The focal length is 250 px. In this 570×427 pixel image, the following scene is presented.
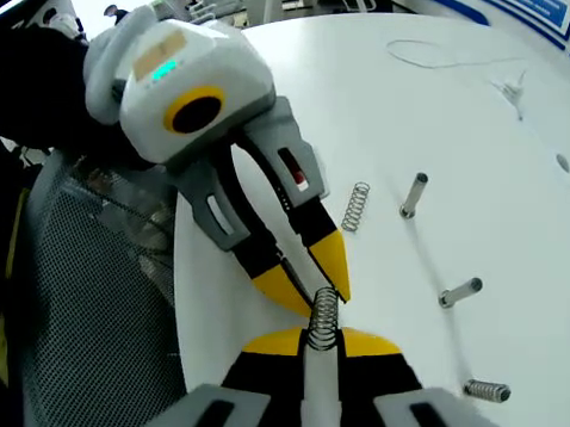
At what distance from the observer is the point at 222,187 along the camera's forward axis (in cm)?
13.9

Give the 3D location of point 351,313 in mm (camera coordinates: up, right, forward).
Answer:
(-85, 54, 196)

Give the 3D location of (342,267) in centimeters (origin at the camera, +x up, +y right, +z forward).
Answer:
(-3.2, 3.3, 14.1)

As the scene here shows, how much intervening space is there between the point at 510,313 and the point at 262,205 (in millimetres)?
284

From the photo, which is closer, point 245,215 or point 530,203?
point 245,215

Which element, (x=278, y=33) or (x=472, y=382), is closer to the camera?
(x=472, y=382)

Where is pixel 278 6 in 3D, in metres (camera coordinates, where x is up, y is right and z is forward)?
(1.873, -0.146, 1.718)

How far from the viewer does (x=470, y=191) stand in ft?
0.75

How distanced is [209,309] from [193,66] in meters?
0.21

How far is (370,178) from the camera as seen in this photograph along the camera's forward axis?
0.26 meters

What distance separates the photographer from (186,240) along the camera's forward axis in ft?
0.86

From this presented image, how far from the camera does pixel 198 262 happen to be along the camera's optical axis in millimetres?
246

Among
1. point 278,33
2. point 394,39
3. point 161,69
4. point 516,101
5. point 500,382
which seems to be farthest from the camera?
point 278,33

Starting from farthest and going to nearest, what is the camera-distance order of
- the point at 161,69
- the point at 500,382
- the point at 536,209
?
the point at 536,209 → the point at 500,382 → the point at 161,69

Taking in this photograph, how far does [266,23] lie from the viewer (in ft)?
5.21

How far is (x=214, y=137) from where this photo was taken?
130 millimetres

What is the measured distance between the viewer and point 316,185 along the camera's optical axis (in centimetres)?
13.8

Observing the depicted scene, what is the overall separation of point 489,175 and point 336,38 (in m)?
0.45

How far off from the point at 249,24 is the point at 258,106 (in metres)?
2.83

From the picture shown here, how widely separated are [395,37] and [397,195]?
0.47 metres

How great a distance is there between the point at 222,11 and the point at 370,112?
2.85 m

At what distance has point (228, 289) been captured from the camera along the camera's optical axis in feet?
0.75

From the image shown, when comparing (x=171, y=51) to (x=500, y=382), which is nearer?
(x=171, y=51)
